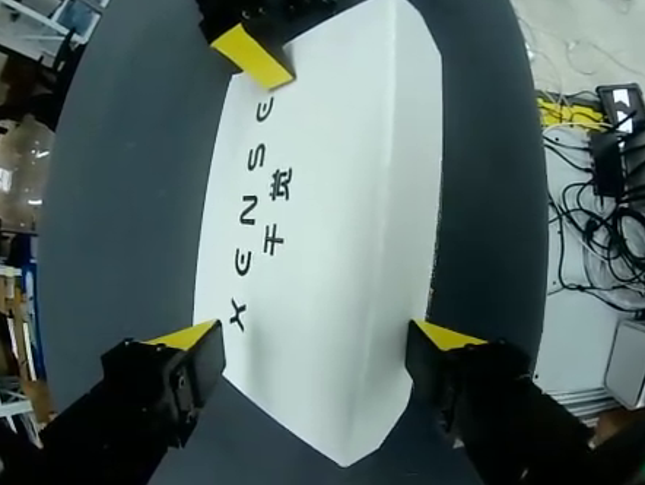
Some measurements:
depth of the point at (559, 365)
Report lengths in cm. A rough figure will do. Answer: That's 67 centimetres.
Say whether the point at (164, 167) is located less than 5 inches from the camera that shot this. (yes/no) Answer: No
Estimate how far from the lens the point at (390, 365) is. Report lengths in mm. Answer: 108 millimetres or so.
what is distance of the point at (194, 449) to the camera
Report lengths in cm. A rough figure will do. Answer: The depth is 25 centimetres.
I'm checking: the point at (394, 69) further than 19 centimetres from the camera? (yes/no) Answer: No
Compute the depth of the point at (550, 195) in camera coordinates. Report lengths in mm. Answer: Approximately 709 millimetres.
